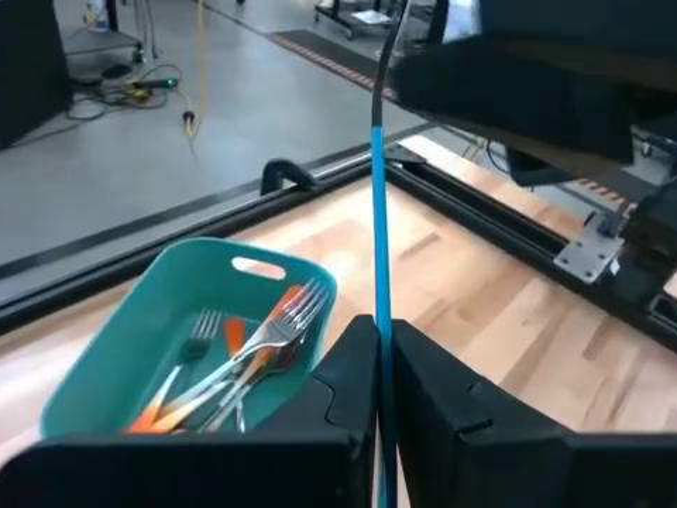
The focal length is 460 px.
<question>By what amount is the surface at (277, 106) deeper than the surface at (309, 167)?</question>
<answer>0.49 m</answer>
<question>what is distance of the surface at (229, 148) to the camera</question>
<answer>2.37 m</answer>
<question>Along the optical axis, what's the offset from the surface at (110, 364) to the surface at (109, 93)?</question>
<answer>2.31 m</answer>
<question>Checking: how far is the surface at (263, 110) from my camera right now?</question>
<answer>2.79 m</answer>
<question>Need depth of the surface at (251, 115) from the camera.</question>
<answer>2.72 m</answer>
